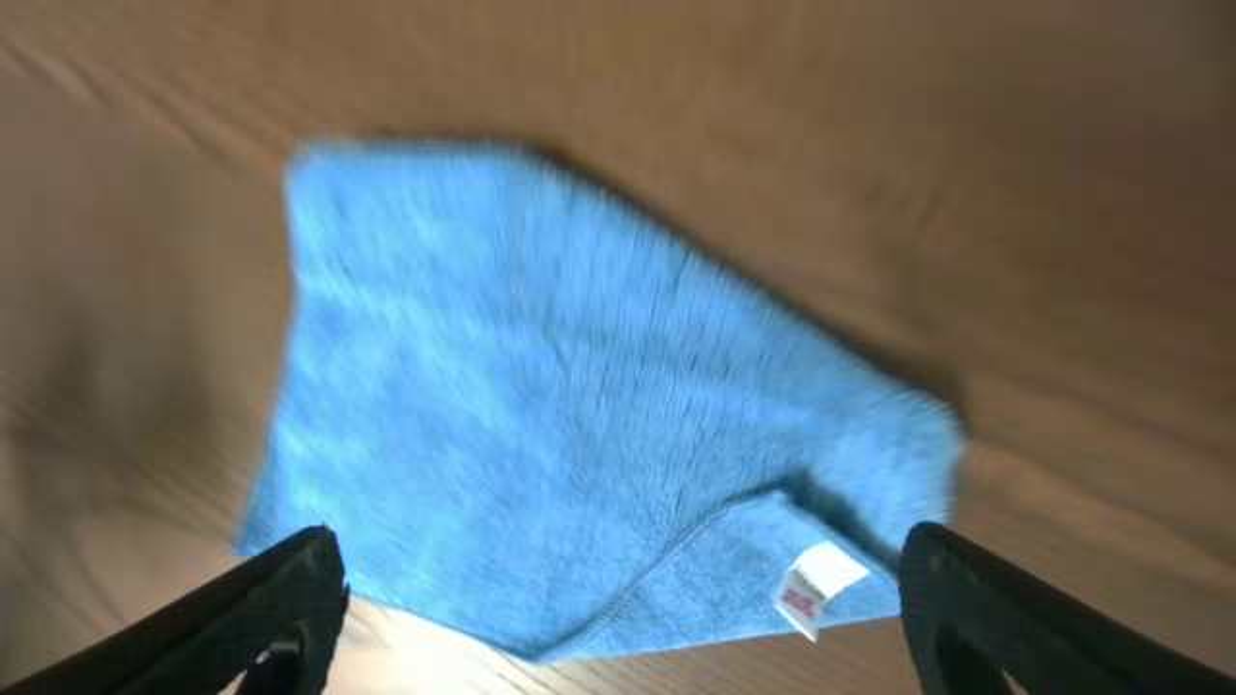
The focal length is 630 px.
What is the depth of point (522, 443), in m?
0.284
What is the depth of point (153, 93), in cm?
33.6
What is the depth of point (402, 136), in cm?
30.1
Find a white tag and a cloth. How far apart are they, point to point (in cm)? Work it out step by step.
White tag: pixel (825, 570), depth ≈ 25.0 cm
Cloth: pixel (576, 435), depth ≈ 27.7 cm
Offset across the image ≈ 11.3 cm
Depth offset = 27.7 - 25.0 = 2.7 cm
Straight-line distance = sqrt(offset across the image^2 + depth offset^2) = sqrt(11.3^2 + 2.7^2) = 11.6 cm
